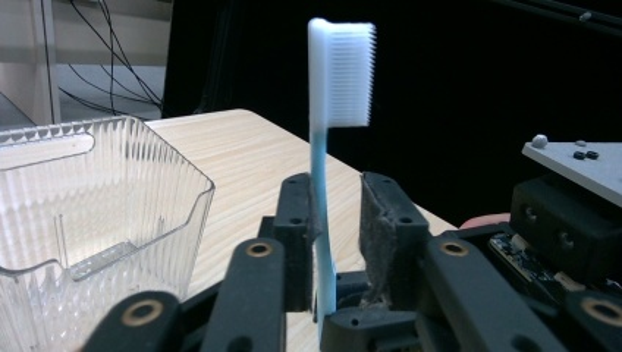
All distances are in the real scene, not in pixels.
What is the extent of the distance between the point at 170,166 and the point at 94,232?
0.08m

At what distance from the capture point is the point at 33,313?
0.13 m

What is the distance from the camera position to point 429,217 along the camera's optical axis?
46.7 cm

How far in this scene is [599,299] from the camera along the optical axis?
63 millimetres

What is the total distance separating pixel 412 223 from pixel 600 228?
0.10 meters

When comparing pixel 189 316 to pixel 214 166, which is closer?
pixel 189 316

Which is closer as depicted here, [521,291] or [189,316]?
[189,316]

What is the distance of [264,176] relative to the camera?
430 millimetres

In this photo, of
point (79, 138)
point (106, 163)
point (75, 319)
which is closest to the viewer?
point (75, 319)

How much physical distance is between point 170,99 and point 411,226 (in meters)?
1.47

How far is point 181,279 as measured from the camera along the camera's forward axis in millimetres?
227

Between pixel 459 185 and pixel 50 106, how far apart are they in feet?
4.99

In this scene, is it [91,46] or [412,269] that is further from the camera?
[91,46]

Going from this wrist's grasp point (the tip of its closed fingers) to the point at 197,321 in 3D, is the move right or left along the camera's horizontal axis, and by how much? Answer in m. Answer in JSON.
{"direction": "left", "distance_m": 0.034}

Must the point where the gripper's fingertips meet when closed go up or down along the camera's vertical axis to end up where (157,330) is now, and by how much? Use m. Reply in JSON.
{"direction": "down", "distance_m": 0.019}

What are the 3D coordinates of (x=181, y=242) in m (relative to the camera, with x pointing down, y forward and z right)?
(0.042, 0.200, -0.082)

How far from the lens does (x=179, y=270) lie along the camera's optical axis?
21.7cm

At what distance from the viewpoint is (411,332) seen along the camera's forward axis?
0.418ft

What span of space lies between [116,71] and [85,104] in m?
0.24

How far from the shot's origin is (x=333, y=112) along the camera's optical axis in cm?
9.2

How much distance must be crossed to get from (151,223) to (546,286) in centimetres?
25.1

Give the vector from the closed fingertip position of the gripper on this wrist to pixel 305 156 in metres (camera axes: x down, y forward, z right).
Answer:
(-0.040, 0.405, -0.018)

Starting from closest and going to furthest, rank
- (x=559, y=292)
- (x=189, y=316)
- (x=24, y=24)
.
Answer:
(x=189, y=316), (x=559, y=292), (x=24, y=24)

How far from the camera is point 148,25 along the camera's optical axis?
1.36m

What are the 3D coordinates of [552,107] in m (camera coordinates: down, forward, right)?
(-0.169, 0.776, 0.593)

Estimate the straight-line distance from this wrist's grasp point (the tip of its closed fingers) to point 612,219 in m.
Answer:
0.11

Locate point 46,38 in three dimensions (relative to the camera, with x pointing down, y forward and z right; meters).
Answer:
(-0.474, 1.091, -0.914)
